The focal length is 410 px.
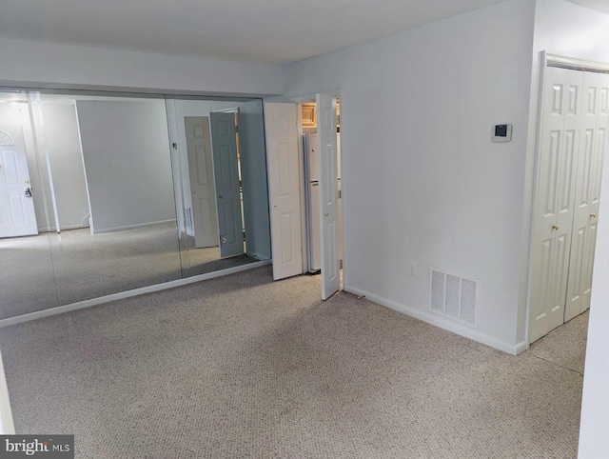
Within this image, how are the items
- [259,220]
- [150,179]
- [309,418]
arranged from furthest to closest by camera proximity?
[259,220] > [150,179] > [309,418]

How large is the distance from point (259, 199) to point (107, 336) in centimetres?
257

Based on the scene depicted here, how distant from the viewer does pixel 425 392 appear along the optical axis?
2.60 metres

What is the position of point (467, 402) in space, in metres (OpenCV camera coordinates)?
(0.99, 1.05, 2.48)

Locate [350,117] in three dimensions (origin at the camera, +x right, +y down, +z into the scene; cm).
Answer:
(45, -110, 401)

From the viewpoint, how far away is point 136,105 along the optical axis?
4.31 m

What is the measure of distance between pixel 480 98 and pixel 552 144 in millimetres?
600

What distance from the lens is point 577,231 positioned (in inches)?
131

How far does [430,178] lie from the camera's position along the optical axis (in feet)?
11.1

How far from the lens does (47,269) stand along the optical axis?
4.07m

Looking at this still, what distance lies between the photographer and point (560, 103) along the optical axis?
2893mm

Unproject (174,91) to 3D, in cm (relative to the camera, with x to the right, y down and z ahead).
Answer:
(-138, -146, 434)

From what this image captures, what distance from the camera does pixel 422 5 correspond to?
109 inches

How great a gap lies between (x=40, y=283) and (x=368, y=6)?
390cm

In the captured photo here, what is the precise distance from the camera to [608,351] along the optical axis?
1.05 meters

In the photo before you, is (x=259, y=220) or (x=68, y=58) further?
(x=259, y=220)

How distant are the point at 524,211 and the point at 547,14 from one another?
1297 millimetres

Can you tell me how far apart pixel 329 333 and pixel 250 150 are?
111 inches

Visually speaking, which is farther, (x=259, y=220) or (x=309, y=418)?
(x=259, y=220)

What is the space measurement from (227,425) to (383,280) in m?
2.13

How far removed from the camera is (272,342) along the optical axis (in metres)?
3.33

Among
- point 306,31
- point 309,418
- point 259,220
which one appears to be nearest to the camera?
point 309,418

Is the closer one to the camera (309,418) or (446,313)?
(309,418)
